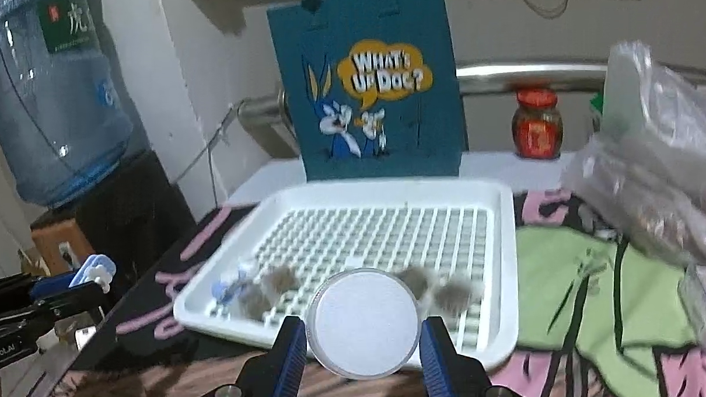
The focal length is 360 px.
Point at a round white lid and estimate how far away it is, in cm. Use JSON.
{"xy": [362, 317], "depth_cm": 12.2}
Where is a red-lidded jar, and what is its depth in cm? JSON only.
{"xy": [537, 120], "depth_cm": 46.5}
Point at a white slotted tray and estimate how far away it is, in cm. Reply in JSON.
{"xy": [323, 230], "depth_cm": 43.2}
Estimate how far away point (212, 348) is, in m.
0.318
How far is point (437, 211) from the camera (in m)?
0.414
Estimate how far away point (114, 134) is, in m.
0.484
